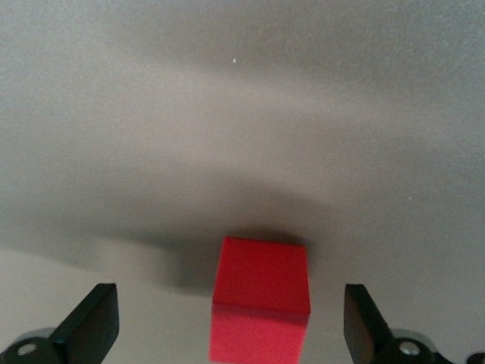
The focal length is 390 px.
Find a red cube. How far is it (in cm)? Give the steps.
Position in the image: (260, 314)
Opposite edges: (212, 298), (310, 309)
Size in pixels = √((310 − 212)² + (309 − 298)²) = 99 px
Real size ≈ 3.2 cm
Depth = focal length × real size ÷ size in pixels = 390 × 3.2 ÷ 99 = 12.6 cm
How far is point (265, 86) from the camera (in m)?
0.129
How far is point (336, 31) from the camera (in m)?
0.120
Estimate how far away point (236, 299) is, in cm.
12.7
